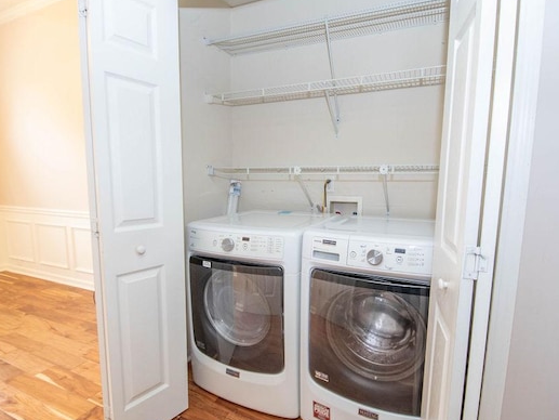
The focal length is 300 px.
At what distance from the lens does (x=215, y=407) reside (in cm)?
160

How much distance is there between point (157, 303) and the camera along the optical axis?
4.67 feet

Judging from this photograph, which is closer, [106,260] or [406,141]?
[106,260]

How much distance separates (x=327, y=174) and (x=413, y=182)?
1.79ft

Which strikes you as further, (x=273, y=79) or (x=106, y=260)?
(x=273, y=79)

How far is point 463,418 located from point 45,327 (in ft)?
9.57

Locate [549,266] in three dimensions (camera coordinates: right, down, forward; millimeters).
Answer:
(663, 139, 723)

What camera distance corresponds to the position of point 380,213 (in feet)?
6.34

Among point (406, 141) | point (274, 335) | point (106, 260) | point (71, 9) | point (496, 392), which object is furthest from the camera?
point (71, 9)

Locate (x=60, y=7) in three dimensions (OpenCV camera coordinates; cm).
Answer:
(-211, -195, 298)

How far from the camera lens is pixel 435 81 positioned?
172cm

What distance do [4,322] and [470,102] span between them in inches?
136

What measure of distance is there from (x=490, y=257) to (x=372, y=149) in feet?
4.41

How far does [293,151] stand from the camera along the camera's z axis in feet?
7.11

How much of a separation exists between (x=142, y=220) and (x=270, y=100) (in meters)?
1.31

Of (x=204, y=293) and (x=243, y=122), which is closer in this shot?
(x=204, y=293)

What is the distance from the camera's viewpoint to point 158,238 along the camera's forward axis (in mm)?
1402

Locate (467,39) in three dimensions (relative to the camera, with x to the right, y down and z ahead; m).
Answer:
(0.50, -0.45, 0.80)

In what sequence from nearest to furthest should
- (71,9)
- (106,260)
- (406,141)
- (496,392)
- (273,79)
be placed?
(496,392)
(106,260)
(406,141)
(273,79)
(71,9)

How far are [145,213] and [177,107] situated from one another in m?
0.53

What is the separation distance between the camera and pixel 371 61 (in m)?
1.88

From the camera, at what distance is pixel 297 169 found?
1912mm

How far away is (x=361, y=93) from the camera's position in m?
1.92
